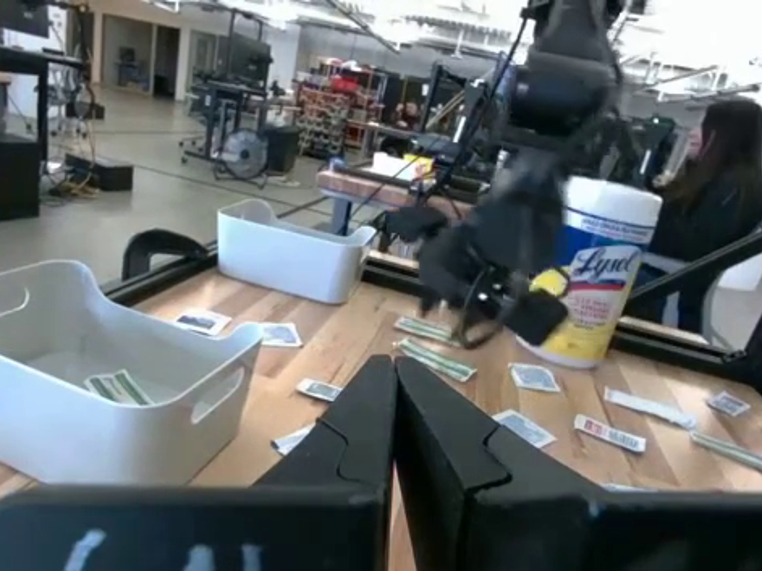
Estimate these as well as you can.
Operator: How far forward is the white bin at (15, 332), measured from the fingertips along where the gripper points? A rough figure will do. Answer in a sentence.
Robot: Depth-wise, along the approach, the white bin at (15, 332) lies in front of the fingers by 26cm.
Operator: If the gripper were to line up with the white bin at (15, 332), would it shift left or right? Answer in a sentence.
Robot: To grasp the white bin at (15, 332), the jaws have to slide left.
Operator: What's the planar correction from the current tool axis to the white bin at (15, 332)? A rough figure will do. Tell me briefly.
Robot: Move 26cm to the left and 10cm down.
